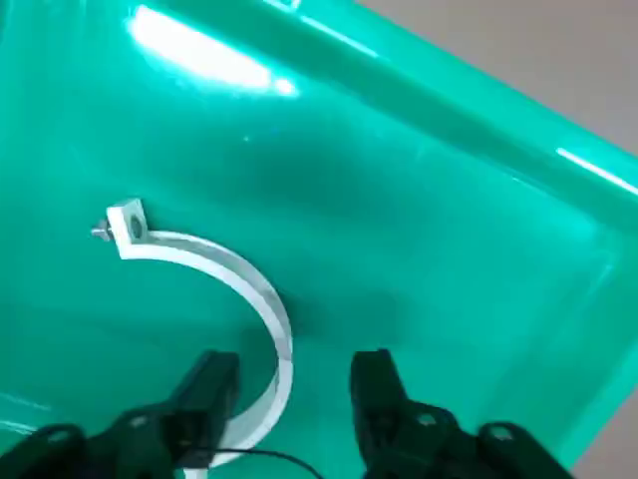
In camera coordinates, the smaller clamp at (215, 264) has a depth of 6.0 inches.
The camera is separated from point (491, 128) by 5.8 inches.
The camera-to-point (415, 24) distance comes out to 6.2 inches.
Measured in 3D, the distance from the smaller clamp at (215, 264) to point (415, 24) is 5.0 inches.
